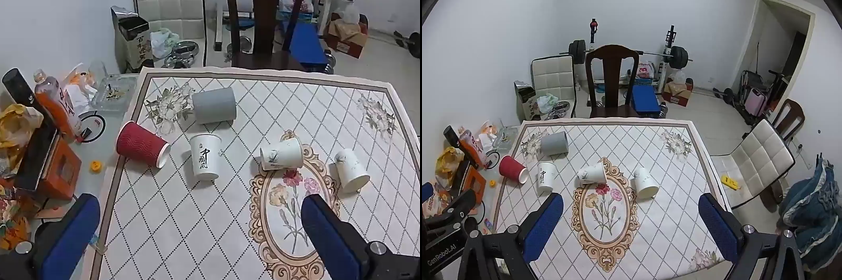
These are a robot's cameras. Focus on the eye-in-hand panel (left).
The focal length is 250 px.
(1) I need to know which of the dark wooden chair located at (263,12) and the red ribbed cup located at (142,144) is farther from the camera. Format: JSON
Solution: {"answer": "dark wooden chair"}
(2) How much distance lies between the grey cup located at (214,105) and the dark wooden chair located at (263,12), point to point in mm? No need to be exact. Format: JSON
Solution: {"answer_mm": 864}
